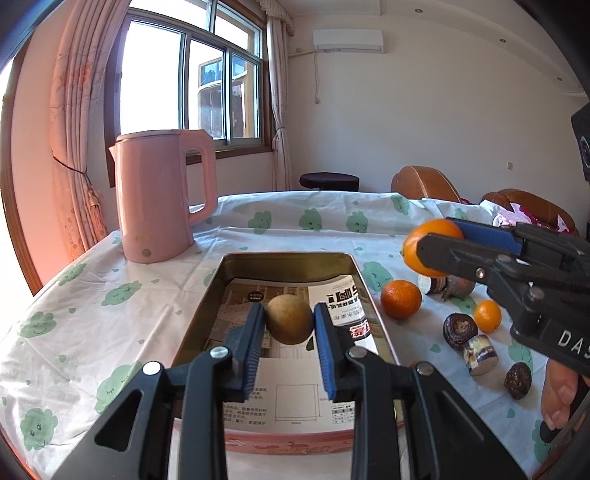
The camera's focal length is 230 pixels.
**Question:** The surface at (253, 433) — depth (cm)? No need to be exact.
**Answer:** 8 cm

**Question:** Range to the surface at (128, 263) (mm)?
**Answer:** 319 mm

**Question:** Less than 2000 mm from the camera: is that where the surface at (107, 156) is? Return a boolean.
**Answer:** true

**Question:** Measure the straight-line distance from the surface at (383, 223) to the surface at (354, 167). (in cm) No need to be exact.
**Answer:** 220 cm

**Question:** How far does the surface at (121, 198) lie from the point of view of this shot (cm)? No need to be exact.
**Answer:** 28 cm

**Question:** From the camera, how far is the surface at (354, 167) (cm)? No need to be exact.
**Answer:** 235 cm

